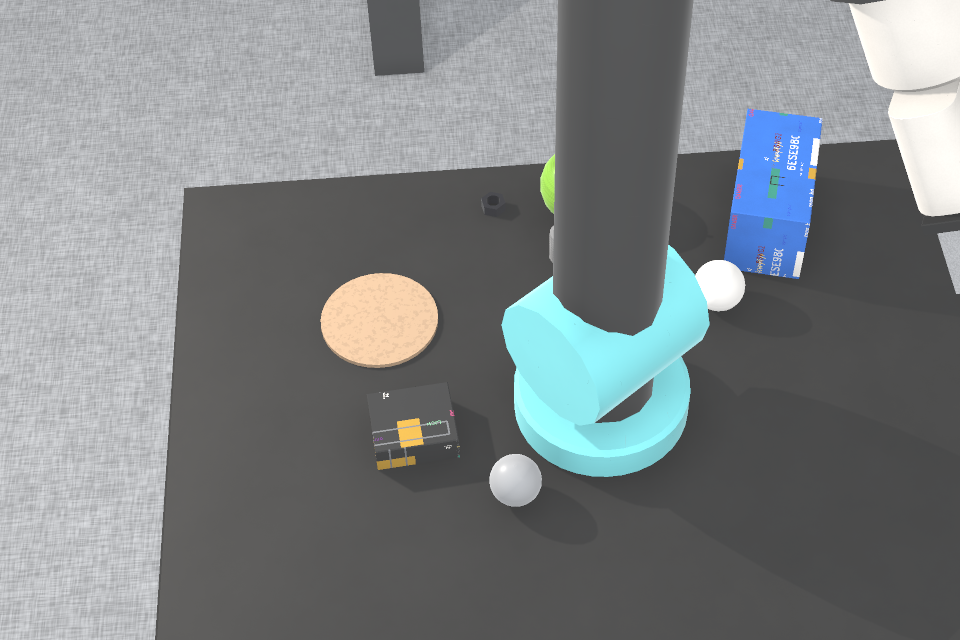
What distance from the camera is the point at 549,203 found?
1372 mm

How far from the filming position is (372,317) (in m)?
1.33

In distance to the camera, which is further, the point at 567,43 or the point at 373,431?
the point at 373,431

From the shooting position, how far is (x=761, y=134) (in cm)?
136.0

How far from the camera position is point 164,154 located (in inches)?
103.37

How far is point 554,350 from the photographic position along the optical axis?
3.771 feet

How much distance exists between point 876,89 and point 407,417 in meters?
1.67

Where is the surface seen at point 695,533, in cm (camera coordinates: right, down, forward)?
(16.2, 16.1, 120.0)

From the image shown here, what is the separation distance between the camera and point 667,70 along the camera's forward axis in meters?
0.95

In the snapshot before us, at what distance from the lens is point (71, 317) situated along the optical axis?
95.05 inches

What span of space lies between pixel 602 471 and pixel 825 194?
14.34 inches

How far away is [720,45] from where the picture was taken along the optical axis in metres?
2.75

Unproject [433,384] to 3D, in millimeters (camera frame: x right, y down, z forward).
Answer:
(-37, 51, 1262)

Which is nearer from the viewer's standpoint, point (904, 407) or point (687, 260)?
point (904, 407)

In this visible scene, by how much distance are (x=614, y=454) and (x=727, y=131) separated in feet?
4.94

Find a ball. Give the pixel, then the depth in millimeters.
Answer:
(515, 480), 1190 millimeters

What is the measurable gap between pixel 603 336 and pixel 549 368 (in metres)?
0.06

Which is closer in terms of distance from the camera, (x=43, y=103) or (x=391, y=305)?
(x=391, y=305)
